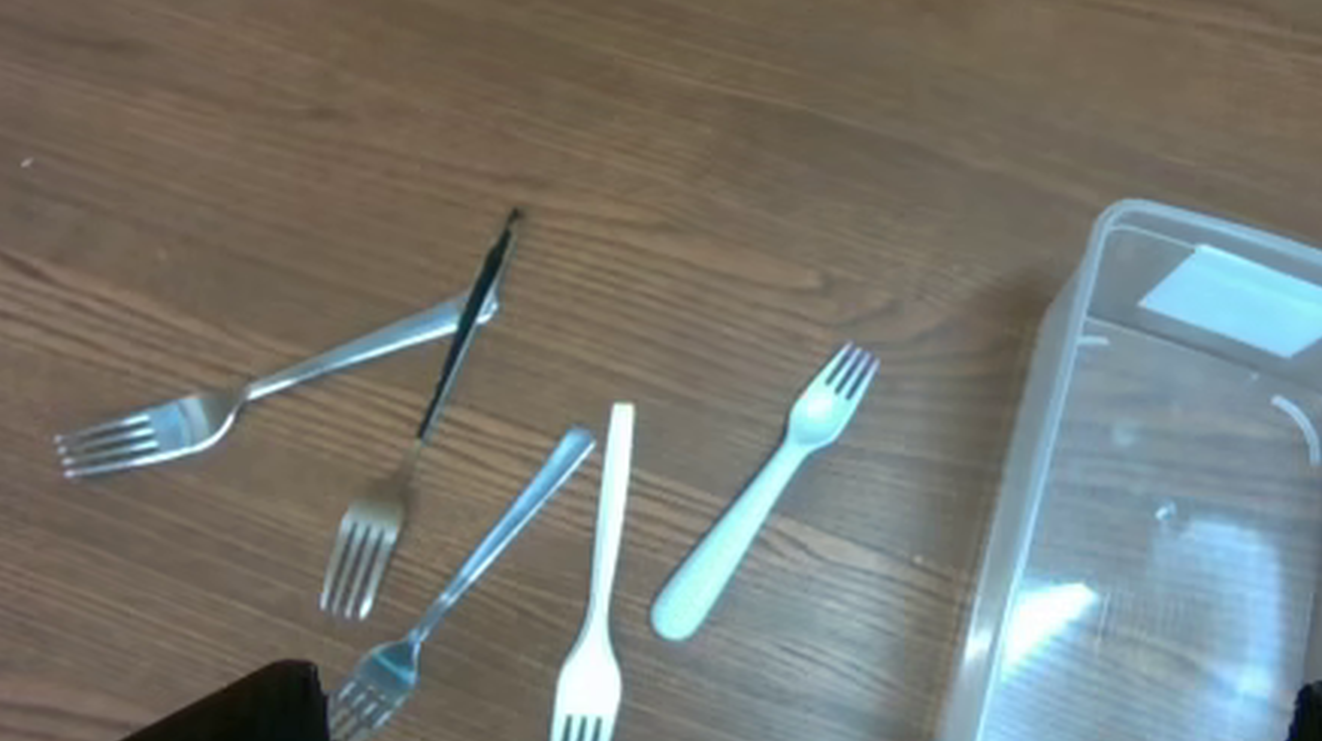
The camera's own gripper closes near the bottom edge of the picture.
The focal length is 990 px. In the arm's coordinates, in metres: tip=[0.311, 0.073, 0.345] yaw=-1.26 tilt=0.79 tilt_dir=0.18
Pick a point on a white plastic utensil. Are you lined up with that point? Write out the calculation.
White plastic utensil: pixel (824, 409)
Where the gripper would land if lowered straight down: (702, 697)
Gap right in the image: about 0.053 m
Gap up in the image: about 0.131 m
Image right, in the arm's axes = (cos(yaw), sin(yaw)) = (cos(-1.26), sin(-1.26)) = (0.306, -0.952)
Image up, in the arm's axes = (-sin(yaw), cos(yaw)) = (0.952, 0.306)
Move = gap right * image right + gap up * image up = 0.053 * (0.306, -0.952) + 0.131 * (0.952, 0.306) = (0.141, -0.010) m
New position = tip + move = (0.311, 0.073) + (0.141, -0.010) = (0.452, 0.063) m
Distance to move = sqrt(0.141^2 + (-0.010)^2) = 0.141 m
Lined up (within 0.02 m)? 0.141 >= 0.02, so no
